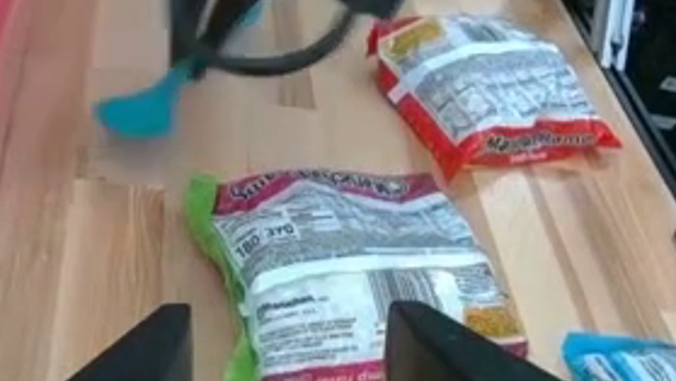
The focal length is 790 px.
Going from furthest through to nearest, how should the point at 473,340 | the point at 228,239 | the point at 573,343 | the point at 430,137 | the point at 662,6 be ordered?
the point at 662,6, the point at 430,137, the point at 573,343, the point at 228,239, the point at 473,340

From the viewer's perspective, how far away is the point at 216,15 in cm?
39.2

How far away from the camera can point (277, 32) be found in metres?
0.499

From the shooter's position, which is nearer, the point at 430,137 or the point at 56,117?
the point at 56,117

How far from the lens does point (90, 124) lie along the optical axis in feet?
1.277

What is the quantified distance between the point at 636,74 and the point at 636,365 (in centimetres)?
44.2

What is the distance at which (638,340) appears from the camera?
381 millimetres

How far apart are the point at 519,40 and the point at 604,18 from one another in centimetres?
13.8

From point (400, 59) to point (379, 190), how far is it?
124 millimetres

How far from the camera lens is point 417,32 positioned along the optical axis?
490 millimetres

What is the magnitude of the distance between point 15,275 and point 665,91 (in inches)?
25.01

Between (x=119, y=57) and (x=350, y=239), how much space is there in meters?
0.188

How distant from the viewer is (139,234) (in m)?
0.352

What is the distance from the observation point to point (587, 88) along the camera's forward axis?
0.579 meters

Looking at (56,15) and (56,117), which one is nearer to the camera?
(56,117)

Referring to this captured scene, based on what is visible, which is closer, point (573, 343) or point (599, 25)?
point (573, 343)

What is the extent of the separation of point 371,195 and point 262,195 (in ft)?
0.190

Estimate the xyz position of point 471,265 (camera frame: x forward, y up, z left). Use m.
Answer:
(0.354, -0.033, -0.057)

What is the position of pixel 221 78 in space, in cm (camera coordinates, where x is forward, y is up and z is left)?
(45.0, 6.4, 6.8)

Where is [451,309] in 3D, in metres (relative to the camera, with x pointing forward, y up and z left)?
(0.333, -0.049, -0.046)

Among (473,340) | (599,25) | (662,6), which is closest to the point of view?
(473,340)

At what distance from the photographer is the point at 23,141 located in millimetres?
366

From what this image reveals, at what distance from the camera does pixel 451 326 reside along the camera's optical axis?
0.327 feet
